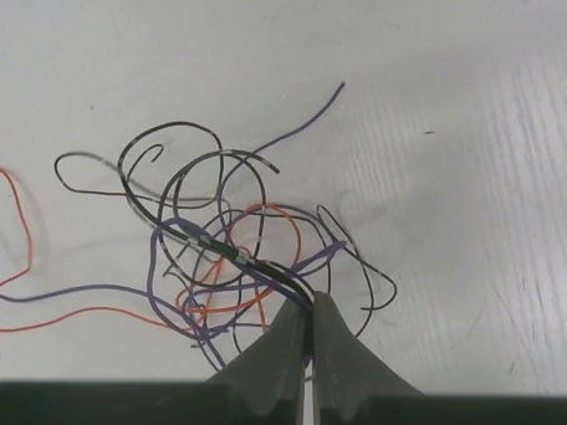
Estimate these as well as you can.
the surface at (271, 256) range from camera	30.2 centimetres.
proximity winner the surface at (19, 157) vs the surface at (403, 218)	The surface at (403, 218).
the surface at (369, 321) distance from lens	28.7 centimetres.
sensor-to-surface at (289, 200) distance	29.2 centimetres.
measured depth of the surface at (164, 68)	30.6 centimetres.
